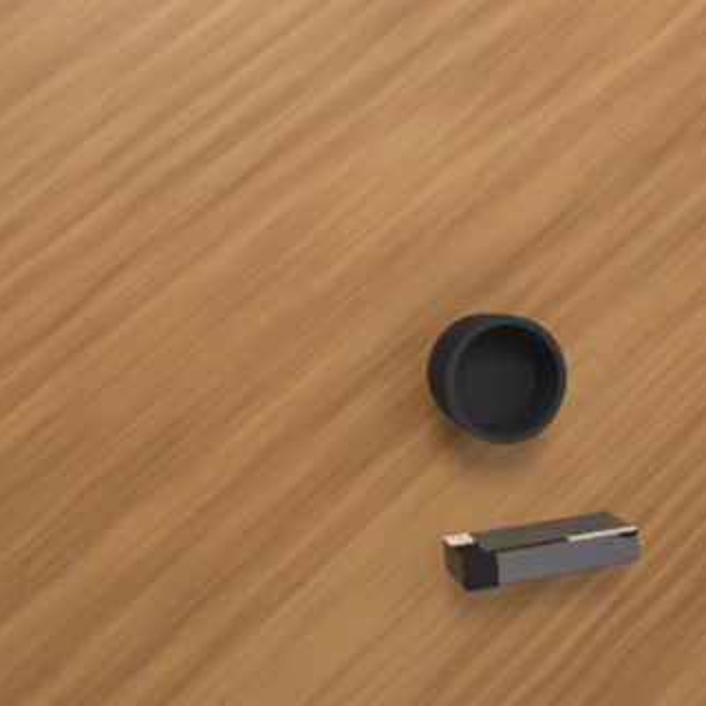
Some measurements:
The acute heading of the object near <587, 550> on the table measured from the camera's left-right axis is 5°.
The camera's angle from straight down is 14°.
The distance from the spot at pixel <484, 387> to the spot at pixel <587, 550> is 5.2 centimetres.
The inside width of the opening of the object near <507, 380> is 3.0 centimetres.
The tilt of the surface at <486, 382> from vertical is 90°.
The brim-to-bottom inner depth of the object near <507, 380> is 1.5 centimetres.
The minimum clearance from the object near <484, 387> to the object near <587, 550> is 2.9 centimetres.
